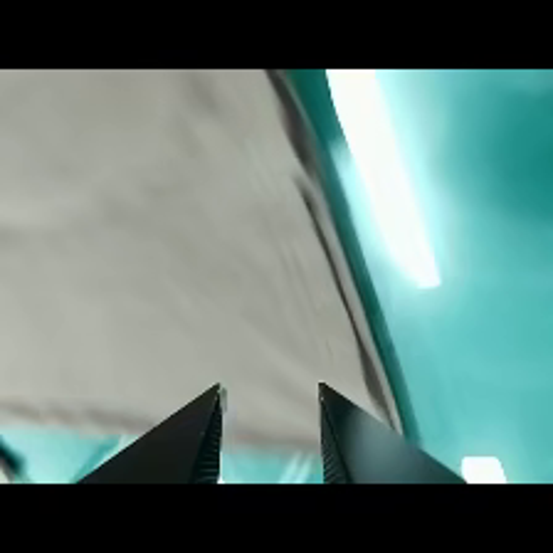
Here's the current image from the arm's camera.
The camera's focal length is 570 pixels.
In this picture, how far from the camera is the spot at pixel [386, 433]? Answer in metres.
Approx. 0.151 metres

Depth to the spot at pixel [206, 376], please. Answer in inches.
Approx. 13.6 inches

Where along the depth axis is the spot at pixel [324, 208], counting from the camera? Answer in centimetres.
Approx. 24.8 centimetres

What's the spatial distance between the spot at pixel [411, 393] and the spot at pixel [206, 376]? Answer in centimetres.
Approx. 12.3 centimetres

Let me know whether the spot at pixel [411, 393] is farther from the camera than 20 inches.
No

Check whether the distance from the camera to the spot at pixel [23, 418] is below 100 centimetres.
Yes

